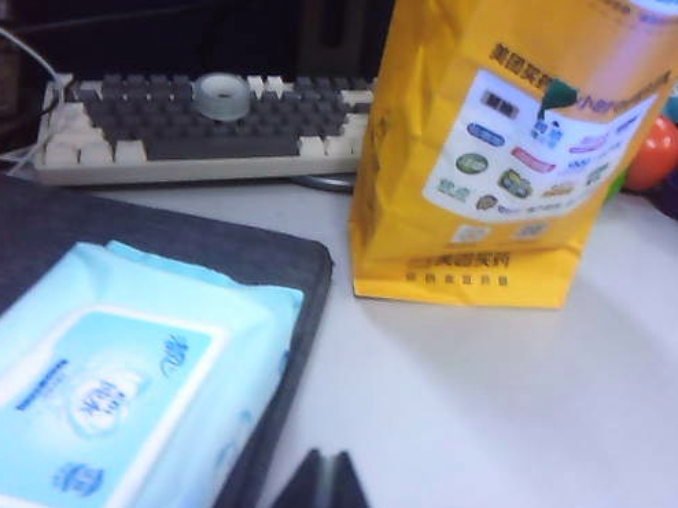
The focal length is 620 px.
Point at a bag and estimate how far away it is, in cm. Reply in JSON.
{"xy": [556, 3], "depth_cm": 26.7}
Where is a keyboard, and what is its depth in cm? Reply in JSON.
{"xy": [122, 129], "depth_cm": 48.8}
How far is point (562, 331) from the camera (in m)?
0.417
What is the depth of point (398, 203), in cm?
35.9
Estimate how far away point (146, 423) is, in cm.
23.3
